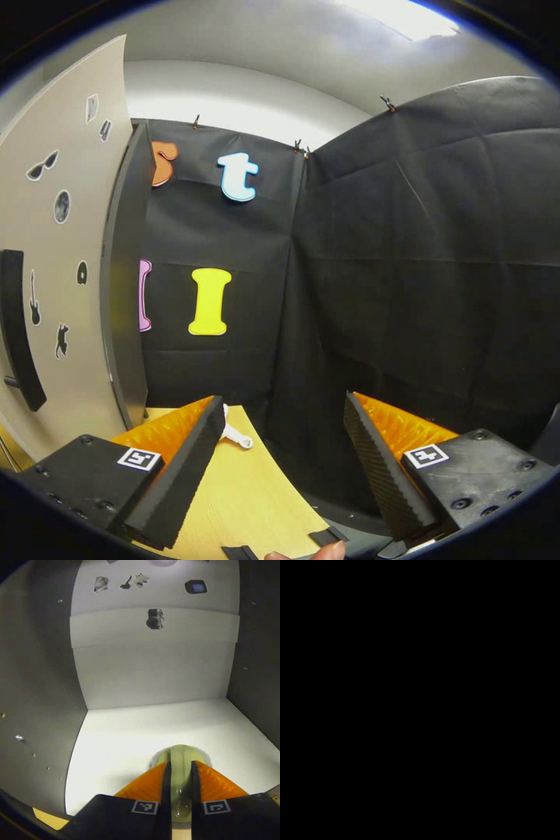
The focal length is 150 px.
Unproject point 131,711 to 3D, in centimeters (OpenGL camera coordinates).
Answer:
(-2.1, -3.0, -33.9)

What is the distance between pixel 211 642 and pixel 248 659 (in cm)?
9.1

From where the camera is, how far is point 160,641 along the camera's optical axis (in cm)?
27.5

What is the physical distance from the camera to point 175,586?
0.212 meters

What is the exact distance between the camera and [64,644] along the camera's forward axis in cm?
23.6

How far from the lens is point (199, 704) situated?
1.106ft

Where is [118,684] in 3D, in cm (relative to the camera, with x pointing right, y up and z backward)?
(-4.8, 3.7, -32.4)

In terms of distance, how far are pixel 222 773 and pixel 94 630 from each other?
0.351 meters

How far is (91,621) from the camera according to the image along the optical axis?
0.819 ft

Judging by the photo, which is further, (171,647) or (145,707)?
(145,707)

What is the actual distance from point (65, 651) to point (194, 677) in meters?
0.279

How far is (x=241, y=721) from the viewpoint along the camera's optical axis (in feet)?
0.842

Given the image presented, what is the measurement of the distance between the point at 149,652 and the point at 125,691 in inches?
4.32

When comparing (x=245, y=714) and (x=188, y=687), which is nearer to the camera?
(x=245, y=714)

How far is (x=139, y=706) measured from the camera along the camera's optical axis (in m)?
0.357

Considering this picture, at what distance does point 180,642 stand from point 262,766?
301 mm

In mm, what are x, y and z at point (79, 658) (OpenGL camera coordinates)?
(-131, 92, -287)

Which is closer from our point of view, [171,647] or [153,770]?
[153,770]

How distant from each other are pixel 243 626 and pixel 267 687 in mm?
158

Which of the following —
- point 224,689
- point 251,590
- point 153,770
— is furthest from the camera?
point 224,689

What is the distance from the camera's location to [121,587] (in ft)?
0.707

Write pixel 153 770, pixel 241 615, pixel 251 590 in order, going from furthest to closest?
pixel 241 615
pixel 251 590
pixel 153 770

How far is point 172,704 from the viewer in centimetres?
35.1
